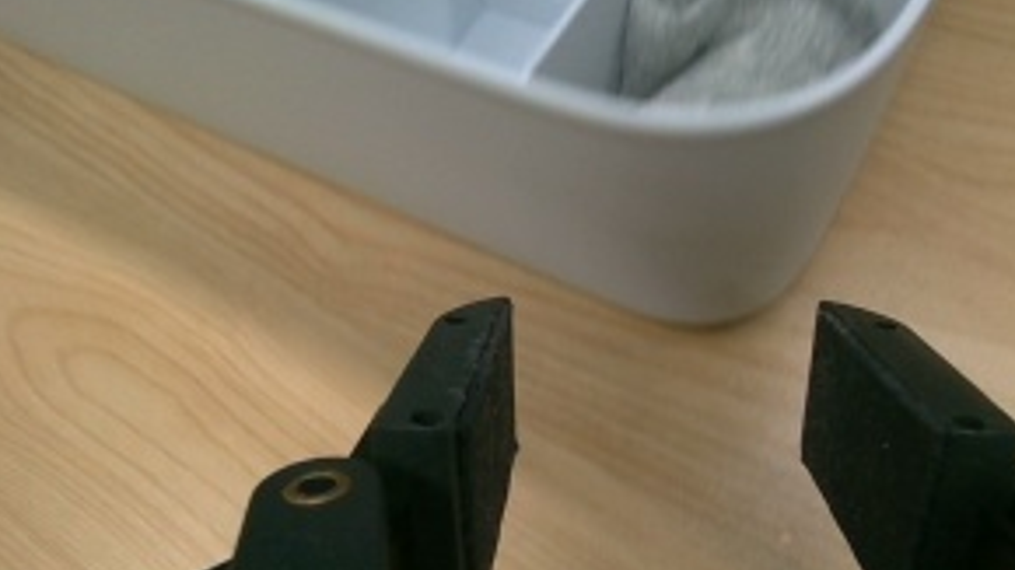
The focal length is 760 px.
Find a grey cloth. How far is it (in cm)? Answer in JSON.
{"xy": [743, 26], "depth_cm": 16.3}
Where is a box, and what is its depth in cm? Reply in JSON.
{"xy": [386, 47], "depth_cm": 11.8}
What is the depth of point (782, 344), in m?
0.172
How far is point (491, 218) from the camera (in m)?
0.167
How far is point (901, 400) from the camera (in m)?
0.079
